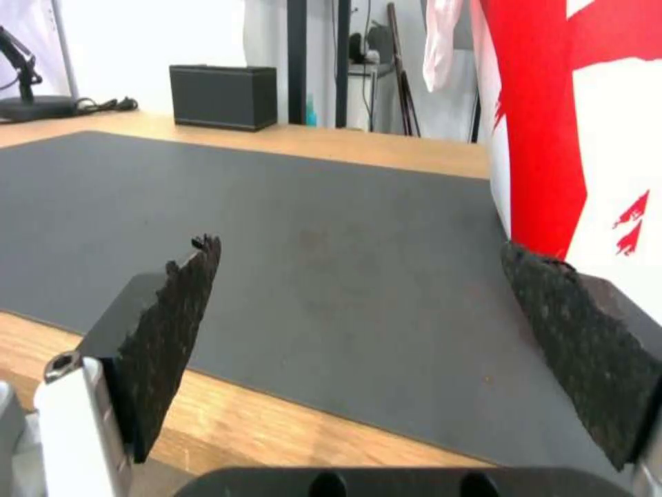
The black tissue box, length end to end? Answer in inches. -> ~9.0 inches.
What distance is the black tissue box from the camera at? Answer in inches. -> ~28.4 inches.
